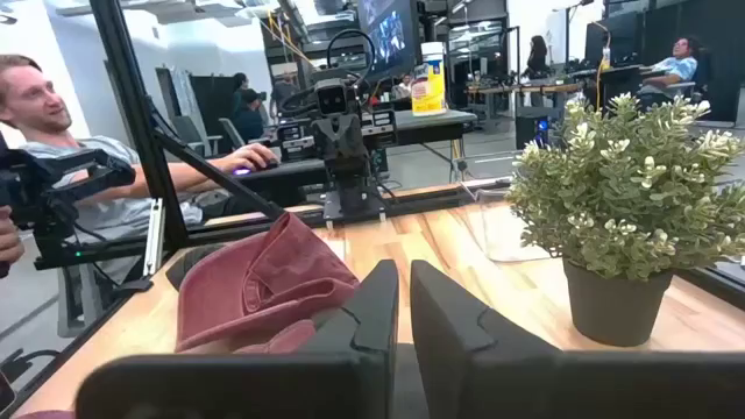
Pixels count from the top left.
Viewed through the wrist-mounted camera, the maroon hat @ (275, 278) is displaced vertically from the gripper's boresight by 0.188 m down.
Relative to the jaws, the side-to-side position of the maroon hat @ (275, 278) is 0.130 m to the left.
